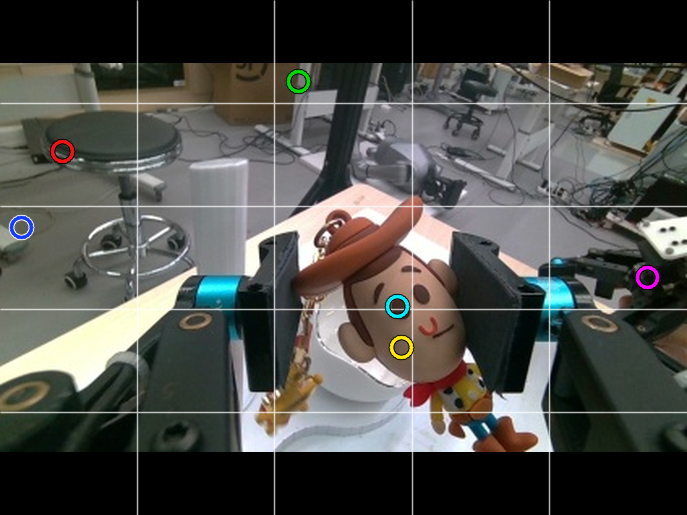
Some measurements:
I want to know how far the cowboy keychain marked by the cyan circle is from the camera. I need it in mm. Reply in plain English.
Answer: Around 95 mm.
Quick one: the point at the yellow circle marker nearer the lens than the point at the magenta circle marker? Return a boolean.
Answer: true
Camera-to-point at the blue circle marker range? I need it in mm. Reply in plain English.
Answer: 1305 mm from the camera.
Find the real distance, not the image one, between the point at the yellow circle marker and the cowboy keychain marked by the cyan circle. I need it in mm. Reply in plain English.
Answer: Roughly 11 mm.
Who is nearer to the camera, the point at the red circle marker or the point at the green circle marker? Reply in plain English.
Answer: The point at the red circle marker is closest.
